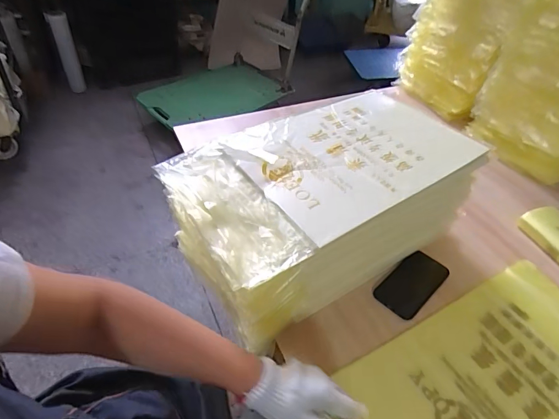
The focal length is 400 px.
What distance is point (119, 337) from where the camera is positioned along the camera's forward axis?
1.437ft

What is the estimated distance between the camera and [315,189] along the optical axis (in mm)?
598

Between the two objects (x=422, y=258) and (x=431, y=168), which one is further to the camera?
(x=422, y=258)

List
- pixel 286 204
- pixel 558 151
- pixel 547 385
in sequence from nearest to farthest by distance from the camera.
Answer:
1. pixel 286 204
2. pixel 547 385
3. pixel 558 151

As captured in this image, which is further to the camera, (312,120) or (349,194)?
(312,120)

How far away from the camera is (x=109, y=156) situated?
2.485m

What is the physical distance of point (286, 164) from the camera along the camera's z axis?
62.6cm

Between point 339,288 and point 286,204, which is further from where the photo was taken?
point 339,288

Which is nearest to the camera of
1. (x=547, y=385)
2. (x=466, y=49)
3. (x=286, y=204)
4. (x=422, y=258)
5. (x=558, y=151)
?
(x=286, y=204)

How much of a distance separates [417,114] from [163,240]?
1.492 metres

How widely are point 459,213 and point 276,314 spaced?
1.441ft

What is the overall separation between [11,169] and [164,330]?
242.9 cm

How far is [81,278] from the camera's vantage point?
1.364 feet

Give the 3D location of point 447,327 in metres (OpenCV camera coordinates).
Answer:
(0.288, 0.202, 0.690)

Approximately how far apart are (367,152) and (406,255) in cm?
22.9

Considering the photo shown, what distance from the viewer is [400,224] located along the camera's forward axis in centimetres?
65.4

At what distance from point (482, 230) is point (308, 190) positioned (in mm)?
478

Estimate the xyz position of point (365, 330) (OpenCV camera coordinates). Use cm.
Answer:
(14.4, 20.4, 67.4)

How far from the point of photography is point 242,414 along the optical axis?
2.061 feet

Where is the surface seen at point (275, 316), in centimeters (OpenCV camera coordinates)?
(-0.6, 15.9, 59.3)

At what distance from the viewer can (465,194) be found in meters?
0.753

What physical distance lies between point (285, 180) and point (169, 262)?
138.4cm

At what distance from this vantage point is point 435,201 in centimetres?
69.2
